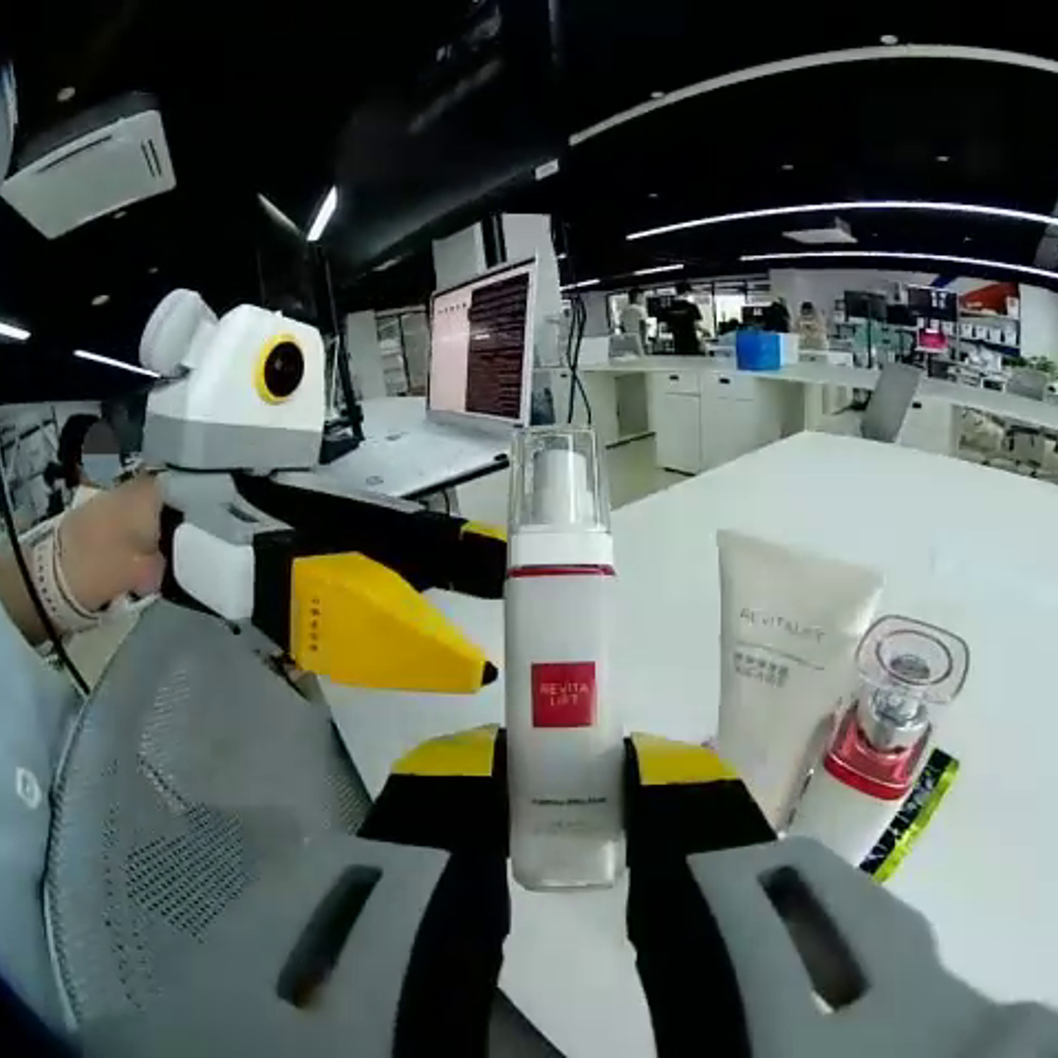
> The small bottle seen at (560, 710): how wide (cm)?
2.4
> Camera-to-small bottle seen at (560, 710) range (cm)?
10.0
